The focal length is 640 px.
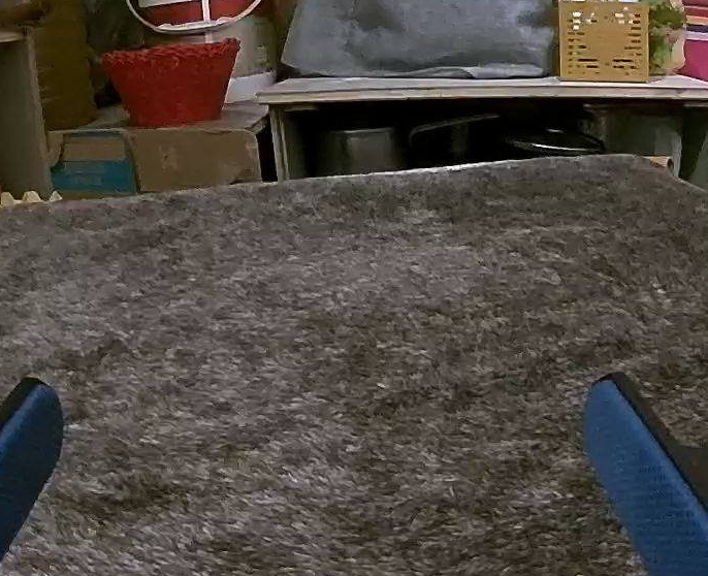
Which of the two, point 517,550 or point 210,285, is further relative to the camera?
point 210,285

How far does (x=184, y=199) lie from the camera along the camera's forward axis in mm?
579

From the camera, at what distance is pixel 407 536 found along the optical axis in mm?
218

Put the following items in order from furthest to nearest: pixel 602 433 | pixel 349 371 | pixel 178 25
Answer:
pixel 178 25, pixel 349 371, pixel 602 433

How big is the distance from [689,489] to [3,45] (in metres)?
1.02

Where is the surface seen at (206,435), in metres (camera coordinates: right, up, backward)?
(-0.065, -0.067, -0.277)

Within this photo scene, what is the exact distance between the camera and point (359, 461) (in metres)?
0.26

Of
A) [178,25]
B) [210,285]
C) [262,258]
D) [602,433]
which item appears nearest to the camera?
[602,433]

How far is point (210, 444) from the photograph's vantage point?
27.2cm

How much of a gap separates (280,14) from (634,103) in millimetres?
698

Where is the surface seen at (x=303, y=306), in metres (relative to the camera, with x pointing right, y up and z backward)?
(-0.031, -0.011, -0.399)

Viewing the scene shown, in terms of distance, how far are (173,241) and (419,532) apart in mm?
361

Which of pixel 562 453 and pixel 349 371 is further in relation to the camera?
pixel 349 371

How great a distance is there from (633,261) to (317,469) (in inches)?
11.00

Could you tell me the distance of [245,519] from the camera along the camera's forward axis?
22.9 centimetres

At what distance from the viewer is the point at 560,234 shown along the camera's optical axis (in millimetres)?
479

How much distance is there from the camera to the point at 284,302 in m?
0.40

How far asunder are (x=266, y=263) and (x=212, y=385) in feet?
0.55

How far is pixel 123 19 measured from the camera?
1115mm

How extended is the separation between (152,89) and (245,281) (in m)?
0.61

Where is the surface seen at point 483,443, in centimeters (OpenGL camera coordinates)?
(5.5, -6.7, -26.4)

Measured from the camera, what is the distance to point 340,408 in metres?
0.30
